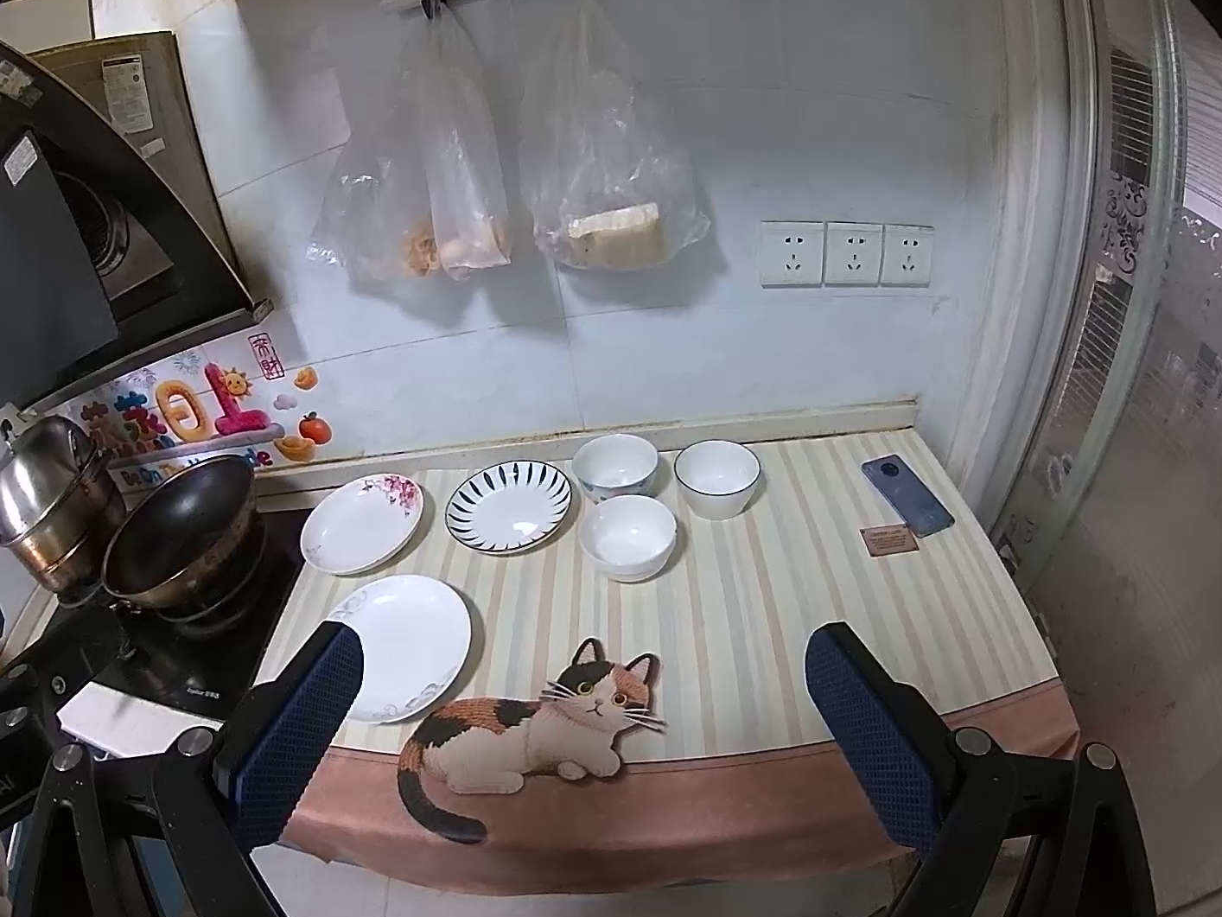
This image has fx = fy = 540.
* **the plain white bowl at x=628, y=535 measured width:** 0.112 metres
* **true distance the plain white bowl at x=628, y=535 to the blue-striped plate at x=512, y=504:** 0.191 metres
